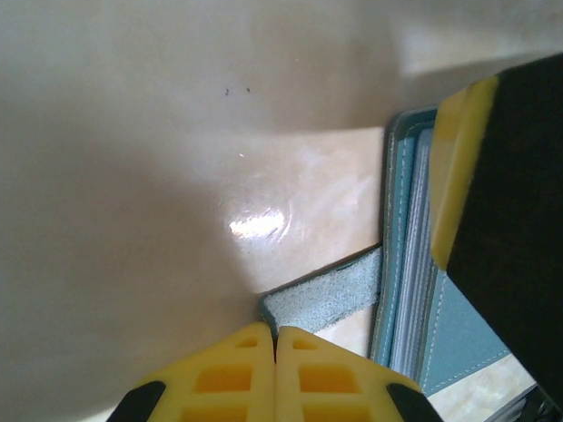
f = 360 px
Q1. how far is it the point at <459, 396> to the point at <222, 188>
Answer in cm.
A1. 20.4

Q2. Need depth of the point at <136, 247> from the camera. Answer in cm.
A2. 7.3

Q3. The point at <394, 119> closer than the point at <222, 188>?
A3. No

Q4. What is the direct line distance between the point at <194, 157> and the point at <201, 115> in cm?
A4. 0.8

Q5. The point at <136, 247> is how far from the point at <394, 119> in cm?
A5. 7.4

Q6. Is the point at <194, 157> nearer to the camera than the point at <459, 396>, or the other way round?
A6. point at <194, 157>

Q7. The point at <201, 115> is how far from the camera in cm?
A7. 7.1

